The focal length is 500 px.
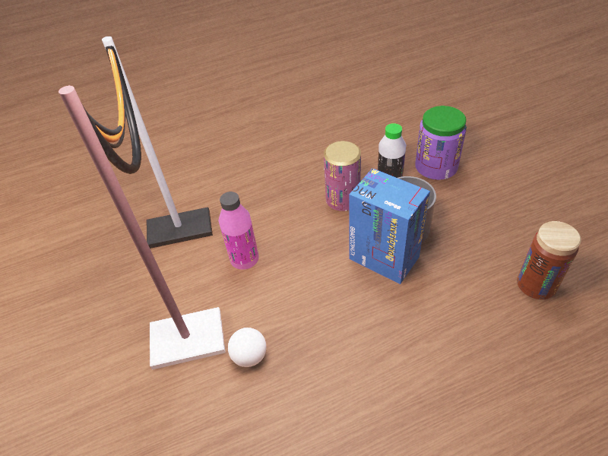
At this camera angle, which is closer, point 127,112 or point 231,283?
point 127,112

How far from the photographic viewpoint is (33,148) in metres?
1.152

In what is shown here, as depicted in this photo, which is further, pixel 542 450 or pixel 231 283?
pixel 231 283

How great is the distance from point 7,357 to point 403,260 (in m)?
0.643

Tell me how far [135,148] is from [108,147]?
166 millimetres

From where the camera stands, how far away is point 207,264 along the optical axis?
89.1 cm

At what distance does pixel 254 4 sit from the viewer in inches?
61.56

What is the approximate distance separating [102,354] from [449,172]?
0.698 m

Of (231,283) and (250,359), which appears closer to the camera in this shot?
(250,359)

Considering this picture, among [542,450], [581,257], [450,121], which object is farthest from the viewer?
[450,121]

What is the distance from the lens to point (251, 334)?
729 millimetres

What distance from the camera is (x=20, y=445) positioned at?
700mm

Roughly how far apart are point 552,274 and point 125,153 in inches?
34.66

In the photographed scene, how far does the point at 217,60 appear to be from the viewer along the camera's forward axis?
1.356m

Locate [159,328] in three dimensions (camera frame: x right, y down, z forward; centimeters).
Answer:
(-22.7, 15.9, 79.2)

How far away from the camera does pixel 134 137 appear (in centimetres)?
70.6

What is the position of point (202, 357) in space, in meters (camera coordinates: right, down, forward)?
(-0.155, 0.198, 0.766)

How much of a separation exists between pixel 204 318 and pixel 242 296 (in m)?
0.075

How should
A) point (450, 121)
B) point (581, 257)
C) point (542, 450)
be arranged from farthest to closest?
point (450, 121) > point (581, 257) > point (542, 450)

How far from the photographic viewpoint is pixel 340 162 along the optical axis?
0.863 meters

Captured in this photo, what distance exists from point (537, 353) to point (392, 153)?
0.411 meters

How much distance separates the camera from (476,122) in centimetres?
110.3

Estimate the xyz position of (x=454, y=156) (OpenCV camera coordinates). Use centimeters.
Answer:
(28.4, -13.5, 94.7)
